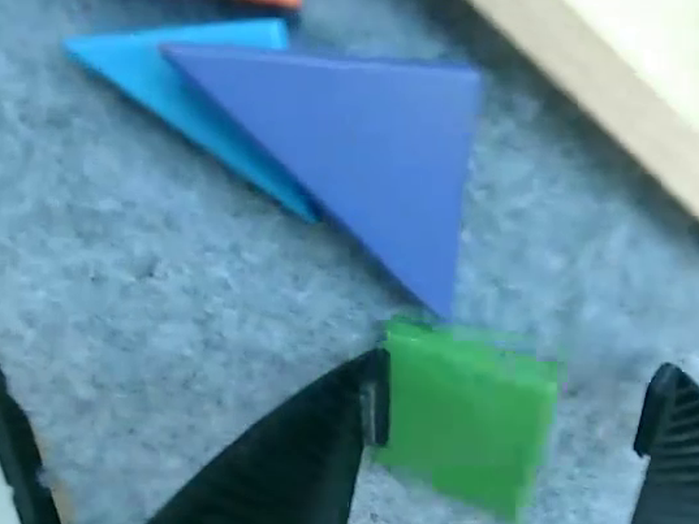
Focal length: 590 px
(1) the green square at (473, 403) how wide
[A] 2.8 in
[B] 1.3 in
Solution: B
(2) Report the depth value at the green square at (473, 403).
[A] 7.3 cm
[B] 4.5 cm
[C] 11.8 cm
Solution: C
